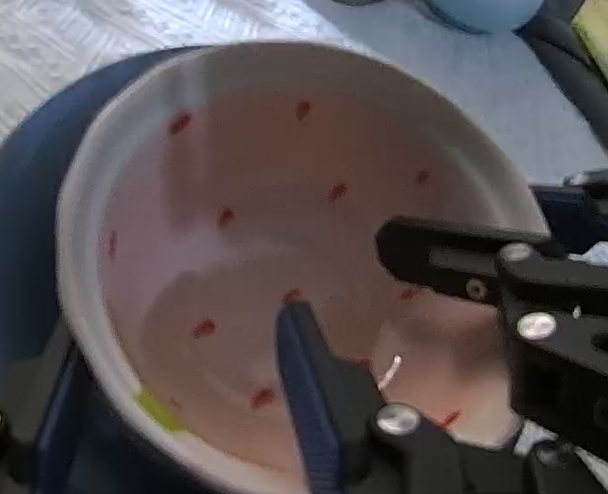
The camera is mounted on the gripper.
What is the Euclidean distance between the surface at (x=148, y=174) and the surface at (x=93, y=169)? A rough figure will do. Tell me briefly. The surface at (x=148, y=174) and the surface at (x=93, y=169) sit about 23 millimeters from each other.
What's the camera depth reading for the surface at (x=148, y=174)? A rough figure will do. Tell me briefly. The range from the camera to the surface at (x=148, y=174) is 131 millimeters.
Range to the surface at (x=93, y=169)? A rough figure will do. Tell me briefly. The distance from the camera to the surface at (x=93, y=169) is 109 millimeters.
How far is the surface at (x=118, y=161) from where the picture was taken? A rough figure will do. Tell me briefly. Relative to the camera, the surface at (x=118, y=161) sits at a depth of 118 millimeters.
